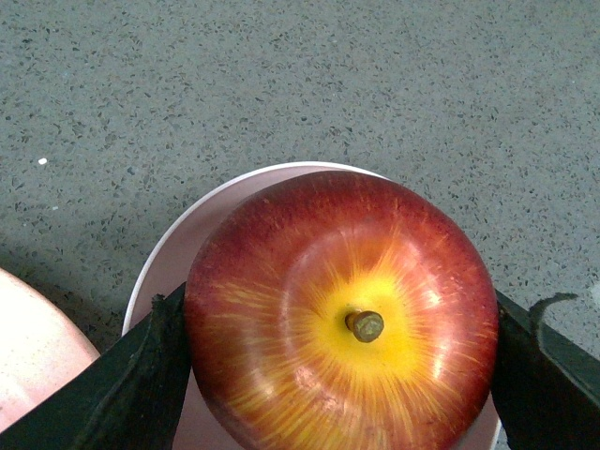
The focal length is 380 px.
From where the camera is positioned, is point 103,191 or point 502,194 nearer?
point 103,191

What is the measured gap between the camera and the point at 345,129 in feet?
0.633

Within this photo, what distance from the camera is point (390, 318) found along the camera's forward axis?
7.7cm

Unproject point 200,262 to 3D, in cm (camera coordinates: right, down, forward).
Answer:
(-2.2, 0.7, 8.3)

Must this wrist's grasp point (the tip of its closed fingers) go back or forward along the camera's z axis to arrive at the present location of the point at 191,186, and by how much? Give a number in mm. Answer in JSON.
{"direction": "forward", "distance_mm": 65}

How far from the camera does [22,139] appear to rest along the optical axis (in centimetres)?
15.9

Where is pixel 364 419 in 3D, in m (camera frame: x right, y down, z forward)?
(0.012, 0.036, 0.070)

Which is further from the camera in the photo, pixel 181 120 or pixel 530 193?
pixel 530 193

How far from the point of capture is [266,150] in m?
0.180

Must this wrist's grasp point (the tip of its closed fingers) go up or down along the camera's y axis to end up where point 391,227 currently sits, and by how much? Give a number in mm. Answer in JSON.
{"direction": "up", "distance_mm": 19}

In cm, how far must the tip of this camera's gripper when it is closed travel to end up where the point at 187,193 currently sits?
9.4

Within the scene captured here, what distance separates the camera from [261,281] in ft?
0.242

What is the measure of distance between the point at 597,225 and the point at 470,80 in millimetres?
108

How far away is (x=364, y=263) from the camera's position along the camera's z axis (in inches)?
3.05

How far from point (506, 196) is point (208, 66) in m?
0.170

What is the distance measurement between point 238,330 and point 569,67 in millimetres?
287

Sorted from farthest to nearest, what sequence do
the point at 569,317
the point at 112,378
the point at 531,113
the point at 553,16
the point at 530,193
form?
the point at 553,16 > the point at 531,113 > the point at 530,193 > the point at 569,317 > the point at 112,378

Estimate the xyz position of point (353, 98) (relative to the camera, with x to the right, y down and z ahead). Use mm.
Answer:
(30, -71, 201)

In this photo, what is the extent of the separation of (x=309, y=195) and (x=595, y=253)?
193 millimetres

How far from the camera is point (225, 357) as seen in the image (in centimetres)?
7.3

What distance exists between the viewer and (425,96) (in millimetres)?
212

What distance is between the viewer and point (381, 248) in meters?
0.078

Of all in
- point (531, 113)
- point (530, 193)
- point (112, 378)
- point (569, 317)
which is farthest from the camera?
point (531, 113)

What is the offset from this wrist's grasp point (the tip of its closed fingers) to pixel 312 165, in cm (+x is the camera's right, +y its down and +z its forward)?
(-0.6, -4.1, 2.9)

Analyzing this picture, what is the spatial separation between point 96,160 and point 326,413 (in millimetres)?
147

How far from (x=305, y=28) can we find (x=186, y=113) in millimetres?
89

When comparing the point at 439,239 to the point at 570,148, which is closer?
the point at 439,239
